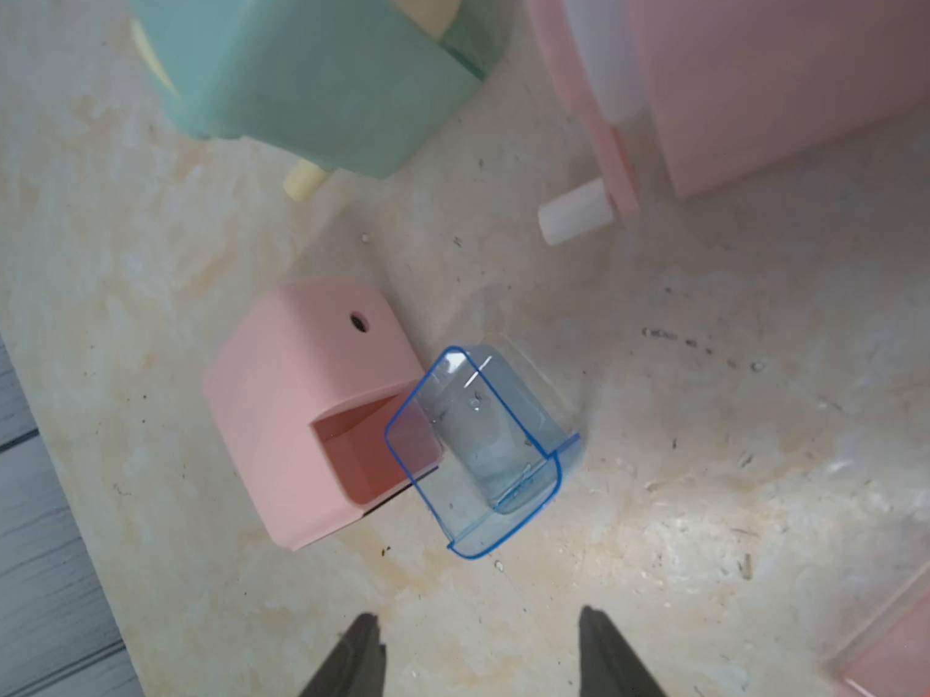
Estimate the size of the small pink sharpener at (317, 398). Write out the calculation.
Real size ≈ 7.4 cm
Edges: (265, 294), (373, 506)
Size in the image = sqrt((373 - 265)^2 + (506 - 294)^2) = 238 px
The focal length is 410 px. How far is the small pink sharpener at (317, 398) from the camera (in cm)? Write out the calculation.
Depth = focal length * real size / size in the image = 410 * 7.4 / 238 = 12.7 cm
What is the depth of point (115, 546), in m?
0.353
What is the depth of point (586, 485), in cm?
15.1
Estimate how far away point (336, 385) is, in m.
0.128
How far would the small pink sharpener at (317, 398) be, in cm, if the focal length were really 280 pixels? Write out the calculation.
Depth = focal length * real size / size in the image = 280 * 7.4 / 238 = 8.7 cm
